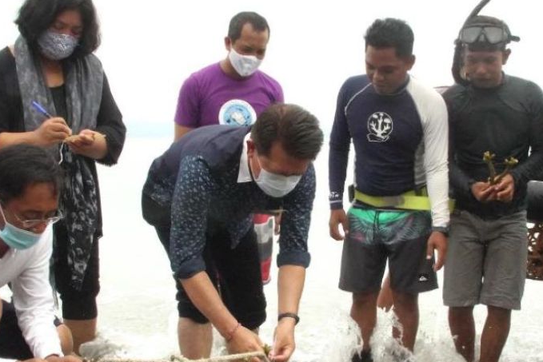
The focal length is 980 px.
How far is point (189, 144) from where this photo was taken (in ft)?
12.3

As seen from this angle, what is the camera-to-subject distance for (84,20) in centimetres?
414

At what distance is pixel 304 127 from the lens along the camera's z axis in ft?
10.8

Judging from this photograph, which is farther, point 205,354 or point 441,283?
point 441,283

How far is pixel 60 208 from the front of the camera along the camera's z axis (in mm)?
4150

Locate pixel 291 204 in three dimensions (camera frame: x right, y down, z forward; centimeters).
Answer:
(8, 9, 374)

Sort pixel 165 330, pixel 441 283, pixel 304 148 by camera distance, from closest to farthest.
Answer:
pixel 304 148, pixel 165 330, pixel 441 283

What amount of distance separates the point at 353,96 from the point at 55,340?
5.89ft

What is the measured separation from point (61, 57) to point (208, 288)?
127 centimetres

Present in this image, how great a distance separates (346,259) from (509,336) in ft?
7.34

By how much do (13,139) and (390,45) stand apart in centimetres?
164

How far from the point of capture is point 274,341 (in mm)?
3481

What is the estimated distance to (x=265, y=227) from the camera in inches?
189

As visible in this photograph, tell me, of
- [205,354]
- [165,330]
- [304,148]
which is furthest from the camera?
[165,330]

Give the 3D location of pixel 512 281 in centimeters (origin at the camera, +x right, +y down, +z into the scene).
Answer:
(106, 45, 433)

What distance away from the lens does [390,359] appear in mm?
4599

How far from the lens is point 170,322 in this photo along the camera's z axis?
6.87 m

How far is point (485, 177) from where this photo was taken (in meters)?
4.38

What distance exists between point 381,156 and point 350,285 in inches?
24.0

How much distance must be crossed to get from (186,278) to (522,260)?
1.62 m

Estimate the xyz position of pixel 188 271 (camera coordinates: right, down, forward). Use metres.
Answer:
(-0.30, 0.33, 3.56)

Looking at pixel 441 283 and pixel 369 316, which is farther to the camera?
pixel 441 283

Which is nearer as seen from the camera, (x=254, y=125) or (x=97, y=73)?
(x=254, y=125)
